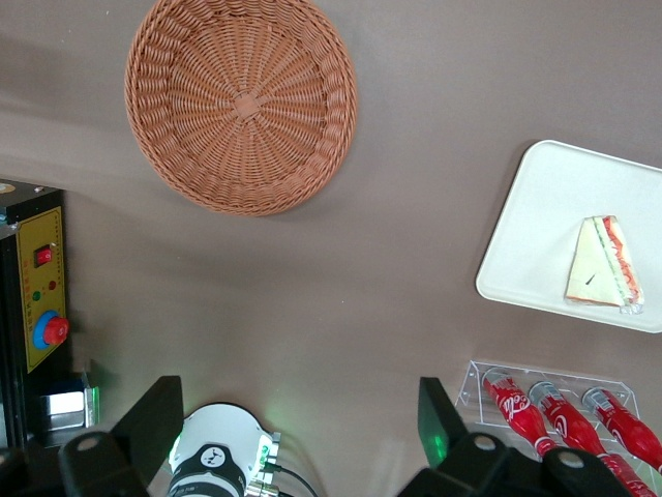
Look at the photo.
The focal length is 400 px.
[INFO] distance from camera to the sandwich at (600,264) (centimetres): 60
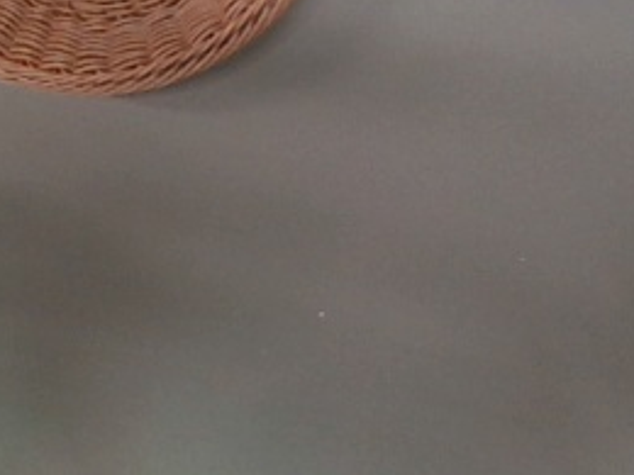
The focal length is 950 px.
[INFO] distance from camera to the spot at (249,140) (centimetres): 59
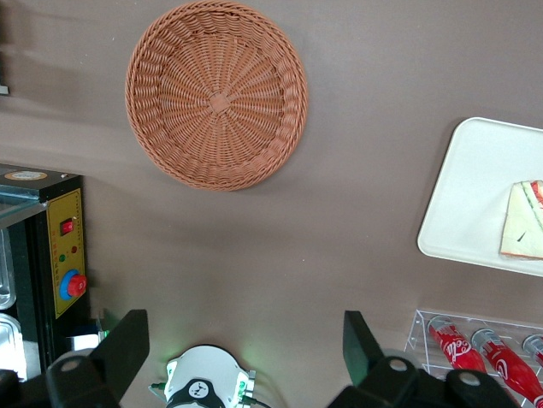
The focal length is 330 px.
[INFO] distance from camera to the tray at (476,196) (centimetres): 61
